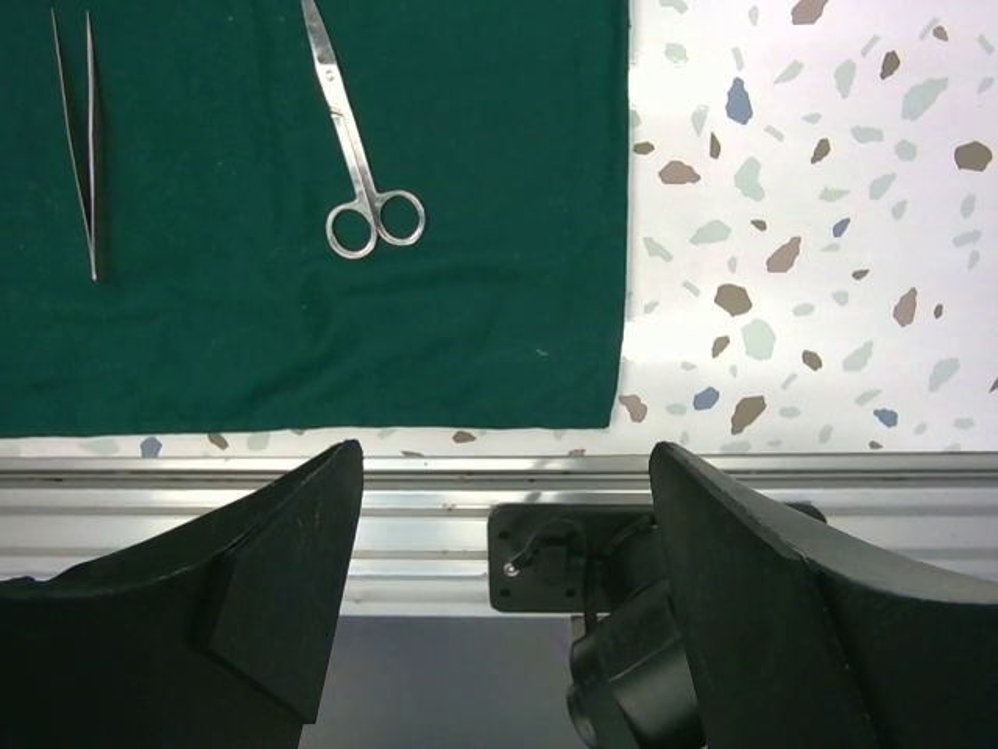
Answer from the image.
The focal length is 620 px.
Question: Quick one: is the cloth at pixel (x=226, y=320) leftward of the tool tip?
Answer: Yep.

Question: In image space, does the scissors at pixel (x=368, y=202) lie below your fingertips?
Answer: Nope.

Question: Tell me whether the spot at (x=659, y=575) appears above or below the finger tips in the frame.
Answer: The spot at (x=659, y=575) appears below the finger tips in the frame.

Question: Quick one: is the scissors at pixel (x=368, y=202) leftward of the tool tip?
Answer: Yep.

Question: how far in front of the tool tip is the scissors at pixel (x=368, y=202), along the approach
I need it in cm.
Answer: 19.8 centimeters in the pointing direction.

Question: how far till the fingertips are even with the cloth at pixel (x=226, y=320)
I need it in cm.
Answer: It's 16.3 centimeters.

